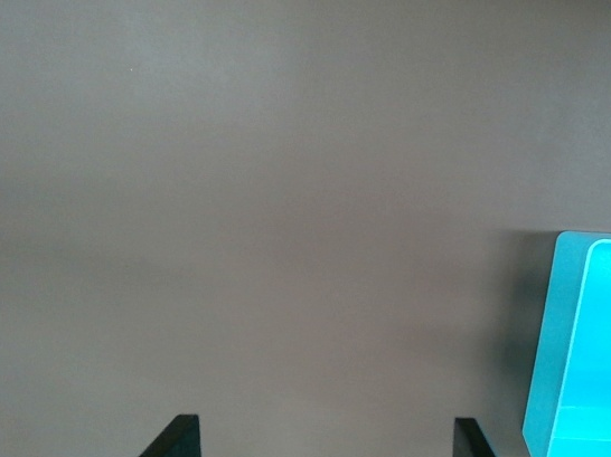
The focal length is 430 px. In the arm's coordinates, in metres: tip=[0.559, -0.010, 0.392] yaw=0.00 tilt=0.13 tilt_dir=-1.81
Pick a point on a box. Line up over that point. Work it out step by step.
Box: at (565, 369)
Where the gripper would land: (357, 241)
Offset right in the image ≈ 0.235 m
Offset up in the image ≈ -0.132 m
Image right, in the arm's axes = (cos(yaw), sin(yaw)) = (cos(0.00), sin(0.00)) = (1.000, 0.000)
Image up, in the arm's axes = (-sin(yaw), cos(yaw)) = (0.000, 1.000)
Move = offset right * image right + offset up * image up = 0.235 * (1.000, 0.000) + (-0.132) * (0.000, 1.000) = (0.235, -0.132) m
New position = tip + move = (0.559, -0.010) + (0.235, -0.132) = (0.794, -0.142) m
Length of the move = sqrt(0.235^2 + (-0.132)^2) = 0.270 m
Lined up already (within 0.02 m)? 0.270 >= 0.02, so no
